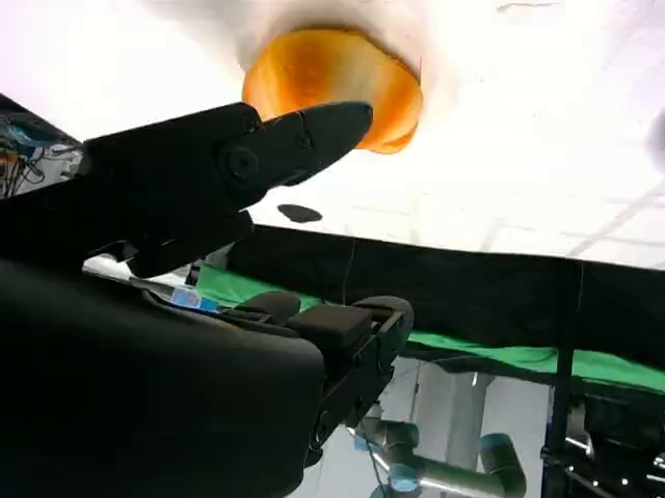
pixel (445, 306)/pixel (404, 78) farther from lens: Pixel (445, 306).
pixel (116, 91)/pixel (167, 21) farther from lens: Pixel (116, 91).
pixel (565, 354)/pixel (517, 62) farther from lens: Pixel (565, 354).
